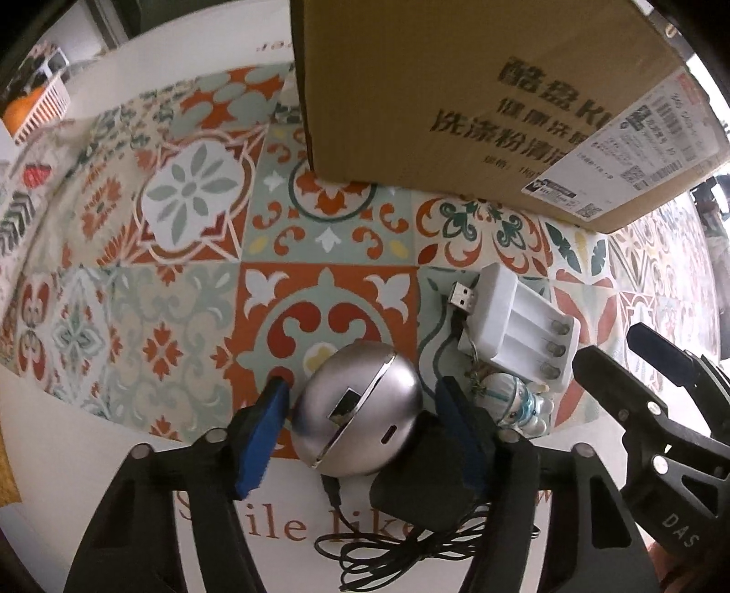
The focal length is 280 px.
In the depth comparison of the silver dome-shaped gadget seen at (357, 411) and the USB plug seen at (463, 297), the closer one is the silver dome-shaped gadget.
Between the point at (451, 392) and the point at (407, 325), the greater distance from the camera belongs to the point at (407, 325).
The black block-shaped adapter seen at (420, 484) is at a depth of 4 in.
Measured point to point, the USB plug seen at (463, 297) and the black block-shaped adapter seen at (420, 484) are 4 in apart.
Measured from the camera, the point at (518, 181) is 5 in away.
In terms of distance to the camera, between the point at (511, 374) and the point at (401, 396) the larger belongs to the point at (511, 374).
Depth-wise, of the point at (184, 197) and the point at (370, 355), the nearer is the point at (370, 355).
